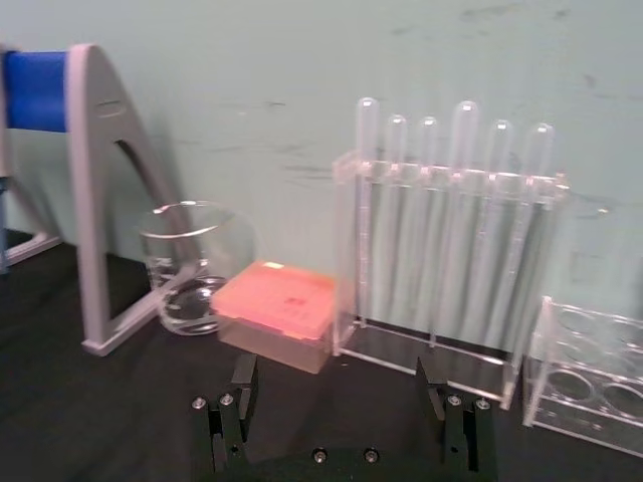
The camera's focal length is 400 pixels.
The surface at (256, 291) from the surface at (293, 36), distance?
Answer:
about 23.3 cm
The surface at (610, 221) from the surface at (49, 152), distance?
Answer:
about 65.2 cm
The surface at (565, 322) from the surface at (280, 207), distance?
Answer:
about 27.8 cm
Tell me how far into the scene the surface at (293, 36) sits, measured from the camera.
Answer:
about 33.5 cm
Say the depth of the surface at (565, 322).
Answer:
about 31.6 cm
